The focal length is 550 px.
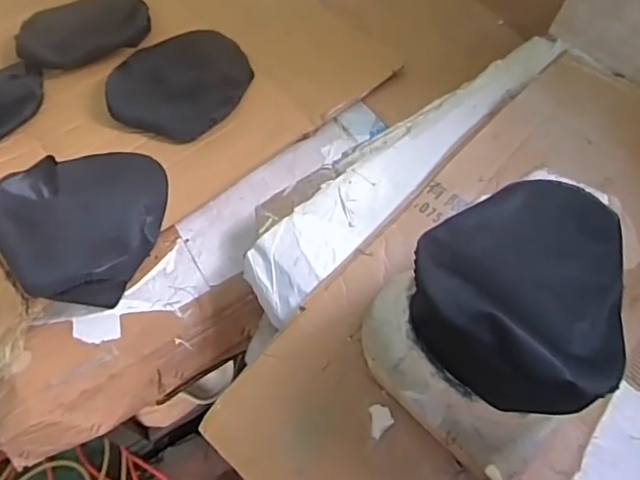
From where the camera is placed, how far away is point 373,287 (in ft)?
2.463

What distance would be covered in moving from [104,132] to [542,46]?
2.724 ft

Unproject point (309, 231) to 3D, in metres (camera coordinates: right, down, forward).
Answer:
(-0.014, -0.016, 0.821)

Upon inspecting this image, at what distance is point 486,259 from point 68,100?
2.660 feet

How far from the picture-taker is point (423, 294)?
58.5cm

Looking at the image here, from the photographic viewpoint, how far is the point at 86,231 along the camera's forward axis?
85.2 centimetres

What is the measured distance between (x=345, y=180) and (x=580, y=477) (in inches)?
19.55

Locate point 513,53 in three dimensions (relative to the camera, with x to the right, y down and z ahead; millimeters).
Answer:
(372, -359, 1010)

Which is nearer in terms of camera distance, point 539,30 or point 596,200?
point 596,200

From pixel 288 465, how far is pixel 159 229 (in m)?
0.414

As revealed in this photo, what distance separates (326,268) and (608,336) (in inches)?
14.35

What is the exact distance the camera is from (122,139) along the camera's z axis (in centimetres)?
97.7

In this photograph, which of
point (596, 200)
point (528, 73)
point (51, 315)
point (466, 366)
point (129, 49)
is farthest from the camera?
point (129, 49)

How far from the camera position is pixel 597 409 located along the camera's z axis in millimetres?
692

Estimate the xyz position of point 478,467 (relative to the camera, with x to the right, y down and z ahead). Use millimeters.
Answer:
(173, 244, 619)

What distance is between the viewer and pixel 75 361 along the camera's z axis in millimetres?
832

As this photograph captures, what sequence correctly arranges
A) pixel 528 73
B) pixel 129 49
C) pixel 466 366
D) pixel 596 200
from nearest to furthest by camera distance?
pixel 466 366, pixel 596 200, pixel 528 73, pixel 129 49

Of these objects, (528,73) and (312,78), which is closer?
(528,73)

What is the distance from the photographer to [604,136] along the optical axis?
85.7 centimetres

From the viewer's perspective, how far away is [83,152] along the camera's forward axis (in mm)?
963

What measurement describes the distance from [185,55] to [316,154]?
33.6 cm

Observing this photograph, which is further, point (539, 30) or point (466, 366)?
point (539, 30)

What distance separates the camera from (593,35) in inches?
38.50
